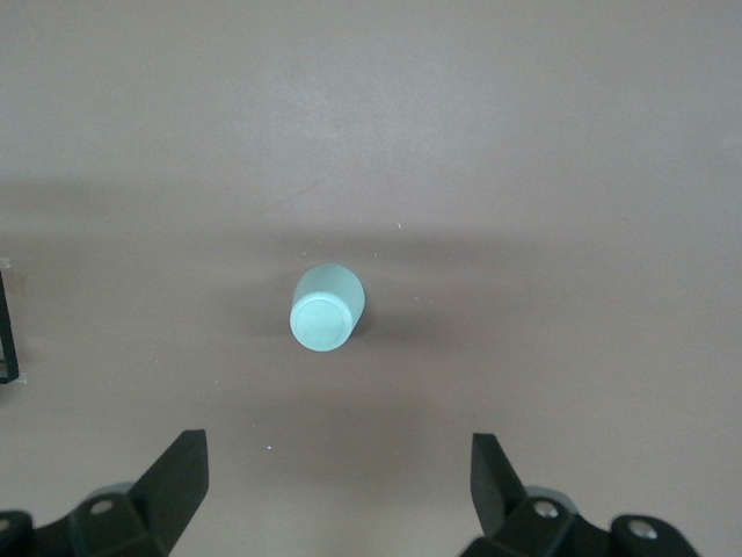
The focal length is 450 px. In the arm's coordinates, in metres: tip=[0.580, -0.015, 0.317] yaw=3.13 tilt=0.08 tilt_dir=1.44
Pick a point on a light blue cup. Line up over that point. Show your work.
Light blue cup: at (328, 295)
Where the gripper would land: (363, 276)
Offset right in the image ≈ -0.029 m
Offset up in the image ≈ 0.000 m
Image right, in the arm's axes = (cos(yaw), sin(yaw)) = (cos(3.13), sin(3.13)) = (-1.000, 0.012)
Image up, in the arm's axes = (-sin(yaw), cos(yaw)) = (-0.012, -1.000)
Move = offset right × image right + offset up × image up = -0.029 × (-1.000, 0.012) + 0.000 × (-0.012, -1.000) = (0.029, 0.000) m
Goal = tip + move = (0.580, -0.015) + (0.029, 0.000) = (0.609, -0.015) m
Distance to move = √(0.029² + 0.000²) = 0.029 m
Lined up before the move (within 0.02 m)? 0.029 ≥ 0.02, so no
